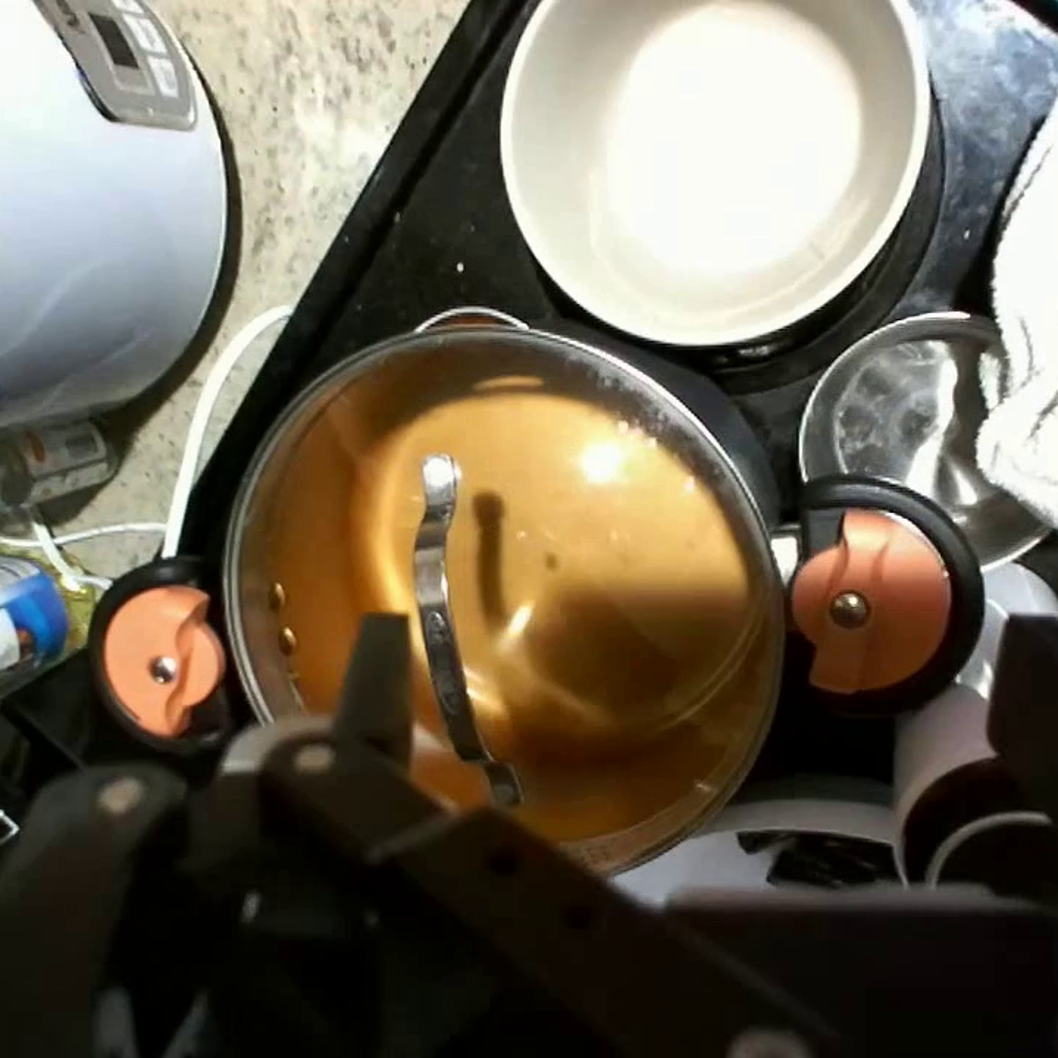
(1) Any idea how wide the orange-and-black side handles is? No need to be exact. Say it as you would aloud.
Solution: sixty-three millimetres
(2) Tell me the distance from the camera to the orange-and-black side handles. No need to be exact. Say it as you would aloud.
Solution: three hundred sixty-five millimetres
